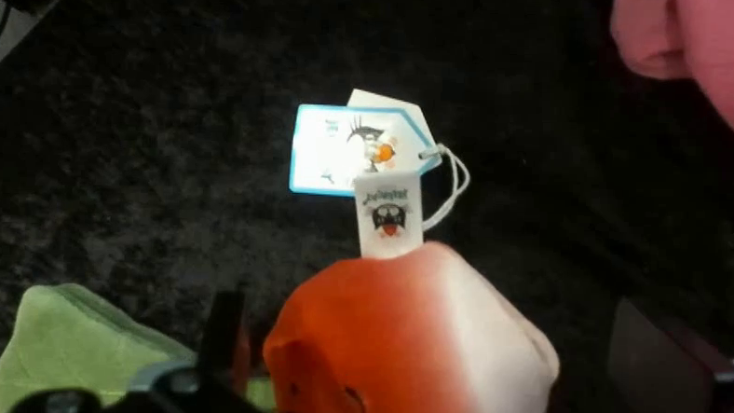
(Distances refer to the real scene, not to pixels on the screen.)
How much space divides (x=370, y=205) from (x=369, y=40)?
0.076 metres

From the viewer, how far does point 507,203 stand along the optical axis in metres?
0.236

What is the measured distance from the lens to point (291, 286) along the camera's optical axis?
0.244m

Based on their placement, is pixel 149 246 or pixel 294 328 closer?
pixel 294 328

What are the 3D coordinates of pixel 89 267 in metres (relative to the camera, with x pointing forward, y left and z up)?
(0.258, 0.108, -0.024)

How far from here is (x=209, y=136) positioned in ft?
0.841

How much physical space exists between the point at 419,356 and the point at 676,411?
0.182 ft

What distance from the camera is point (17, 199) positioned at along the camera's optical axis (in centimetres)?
26.7

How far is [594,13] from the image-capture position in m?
0.240

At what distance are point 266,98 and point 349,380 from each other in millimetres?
125

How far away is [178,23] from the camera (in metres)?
0.264

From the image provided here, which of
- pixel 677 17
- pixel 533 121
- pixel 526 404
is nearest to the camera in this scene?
pixel 526 404

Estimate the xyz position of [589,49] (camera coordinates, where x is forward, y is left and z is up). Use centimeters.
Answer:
(23.8, -7.4, 5.2)

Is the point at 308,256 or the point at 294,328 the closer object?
the point at 294,328

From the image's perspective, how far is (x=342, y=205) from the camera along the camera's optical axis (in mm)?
245

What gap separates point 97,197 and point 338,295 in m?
0.131

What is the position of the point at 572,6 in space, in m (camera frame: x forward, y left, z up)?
(0.241, -0.069, 0.068)

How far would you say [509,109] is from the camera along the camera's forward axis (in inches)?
9.46

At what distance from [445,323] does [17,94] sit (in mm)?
207

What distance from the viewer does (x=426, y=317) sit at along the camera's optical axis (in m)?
0.171

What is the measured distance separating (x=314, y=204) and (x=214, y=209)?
0.127ft

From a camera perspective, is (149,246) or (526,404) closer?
(526,404)

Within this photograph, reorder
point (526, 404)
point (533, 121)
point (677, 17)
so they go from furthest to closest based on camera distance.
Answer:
point (533, 121)
point (677, 17)
point (526, 404)
